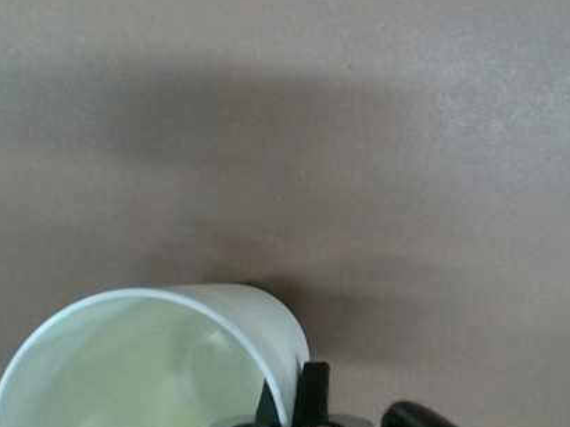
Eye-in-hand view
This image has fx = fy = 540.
What distance separates the point at column 90, row 237 from the camera?
a) 22.1 inches
b) 13.5 inches
c) 36.2 inches
d) 8.2 inches
d

The point at column 323, row 65 is how far from the camera?
a) 1.7 inches
b) 7.3 inches
c) 0.8 inches
d) 3.6 inches
b

What's the camera's distance to the point at column 196, row 179?
a) 7.9 inches
b) 12.9 inches
c) 4.8 inches
a

